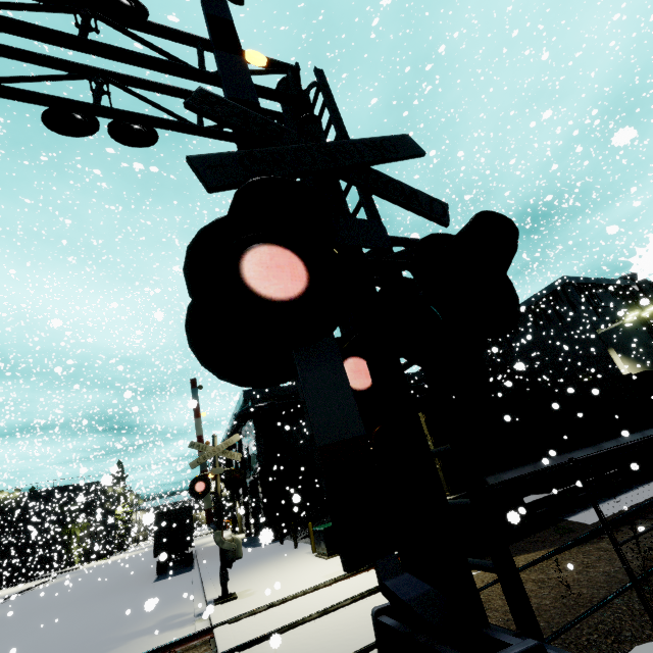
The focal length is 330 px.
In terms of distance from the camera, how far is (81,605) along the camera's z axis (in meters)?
17.5

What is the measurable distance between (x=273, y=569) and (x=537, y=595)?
10.9 meters

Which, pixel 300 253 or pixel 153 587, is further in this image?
pixel 153 587

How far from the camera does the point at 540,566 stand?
682 centimetres

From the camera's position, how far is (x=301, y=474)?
25281mm

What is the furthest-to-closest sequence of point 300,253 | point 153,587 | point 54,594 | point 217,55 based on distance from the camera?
point 54,594, point 153,587, point 217,55, point 300,253

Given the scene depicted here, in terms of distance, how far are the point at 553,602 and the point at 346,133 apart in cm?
817

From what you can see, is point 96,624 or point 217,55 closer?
point 217,55

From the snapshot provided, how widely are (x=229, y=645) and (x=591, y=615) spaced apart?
667 centimetres

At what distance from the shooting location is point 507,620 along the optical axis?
5.10m

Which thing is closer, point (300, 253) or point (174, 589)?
point (300, 253)

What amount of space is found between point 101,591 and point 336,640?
23.5 m

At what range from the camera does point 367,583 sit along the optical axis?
28.6 ft

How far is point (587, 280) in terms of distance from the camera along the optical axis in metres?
33.3

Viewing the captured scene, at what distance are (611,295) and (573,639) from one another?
4266cm

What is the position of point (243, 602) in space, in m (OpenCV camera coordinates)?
(-2.48, 8.24, 9.74)

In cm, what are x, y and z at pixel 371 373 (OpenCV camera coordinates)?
(24, 25, 172)

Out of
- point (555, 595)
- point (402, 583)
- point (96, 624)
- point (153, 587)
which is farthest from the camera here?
point (153, 587)

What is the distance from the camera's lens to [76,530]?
5269 cm

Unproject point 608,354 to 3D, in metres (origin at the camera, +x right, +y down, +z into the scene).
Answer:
(25.30, 2.52, 29.28)

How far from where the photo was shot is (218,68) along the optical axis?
103 inches

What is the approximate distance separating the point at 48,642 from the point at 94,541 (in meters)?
57.7

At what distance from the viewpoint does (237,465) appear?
110ft
